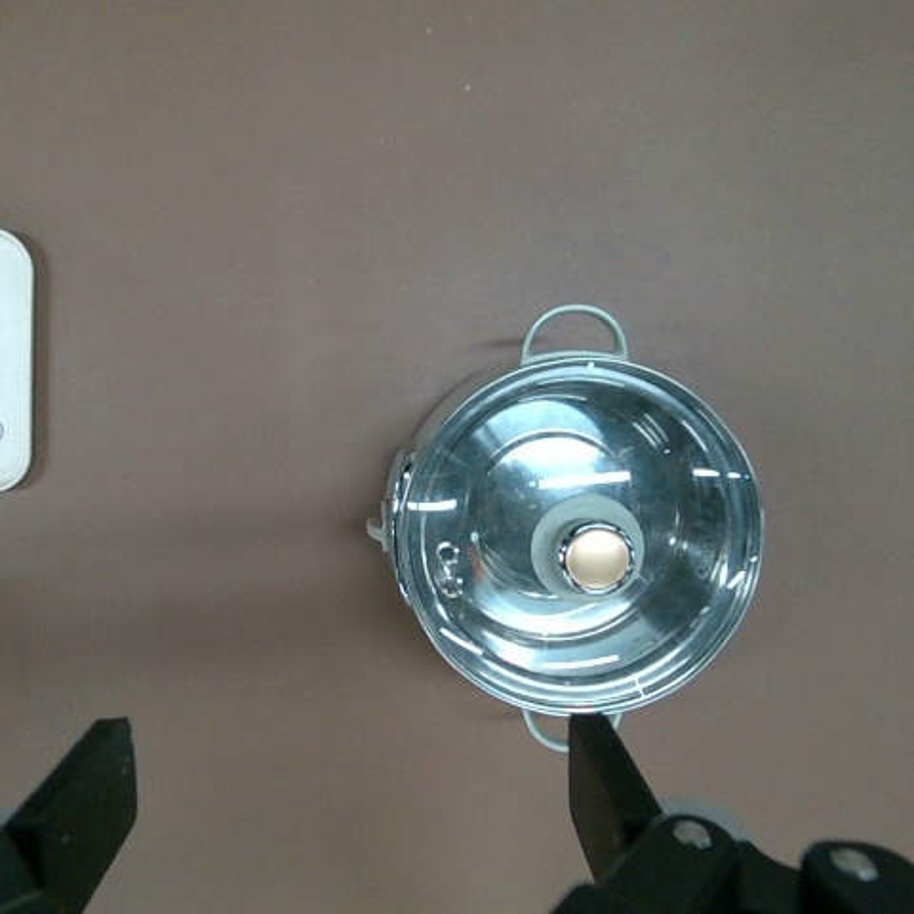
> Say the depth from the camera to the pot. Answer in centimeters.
The depth is 44.6 centimeters.
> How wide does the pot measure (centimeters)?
My estimate is 25.4 centimeters.
